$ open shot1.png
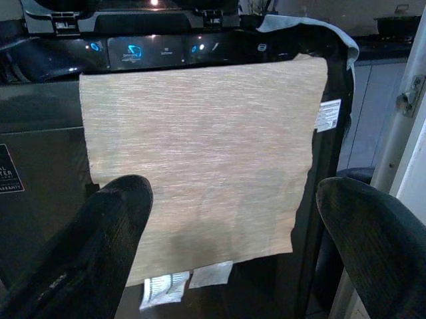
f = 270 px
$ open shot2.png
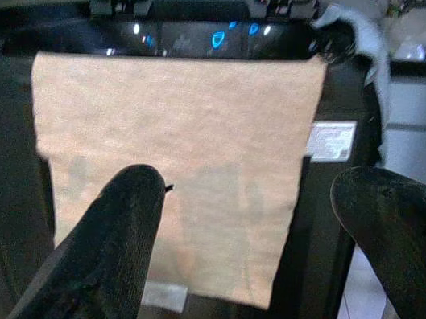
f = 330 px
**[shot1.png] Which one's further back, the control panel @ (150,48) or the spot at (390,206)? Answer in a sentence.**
Of the control panel @ (150,48) and the spot at (390,206), the one with the larger depth is the control panel @ (150,48).

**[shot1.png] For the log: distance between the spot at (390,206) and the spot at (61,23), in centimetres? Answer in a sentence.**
The distance separating the spot at (390,206) and the spot at (61,23) is roughly 63.7 centimeters.

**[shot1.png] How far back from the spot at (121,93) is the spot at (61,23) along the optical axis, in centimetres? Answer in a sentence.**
The camera's distance to the spot at (61,23) is greater than its distance to the spot at (121,93) by 25.8 centimeters.

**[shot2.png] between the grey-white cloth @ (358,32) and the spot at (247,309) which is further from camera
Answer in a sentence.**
From the camera's viewpoint, the farther of the grey-white cloth @ (358,32) and the spot at (247,309) is the spot at (247,309).

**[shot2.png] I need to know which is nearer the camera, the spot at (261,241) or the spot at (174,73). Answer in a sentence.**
Of the spot at (261,241) and the spot at (174,73), the one in front from the camera's view is the spot at (174,73).

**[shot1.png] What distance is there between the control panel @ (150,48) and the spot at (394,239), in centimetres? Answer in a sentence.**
The segment joining the control panel @ (150,48) and the spot at (394,239) has a length of 64.3 centimeters.

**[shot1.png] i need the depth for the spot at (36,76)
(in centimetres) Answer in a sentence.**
The spot at (36,76) has a depth from the camera of 47.8 centimeters.

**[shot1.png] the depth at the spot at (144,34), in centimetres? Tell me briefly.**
The spot at (144,34) sits 59.5 centimeters from the camera.

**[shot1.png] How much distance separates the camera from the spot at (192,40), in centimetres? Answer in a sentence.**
Along the camera's viewing axis, the spot at (192,40) is 62.8 centimeters out.

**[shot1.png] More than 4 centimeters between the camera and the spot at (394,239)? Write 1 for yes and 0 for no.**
1

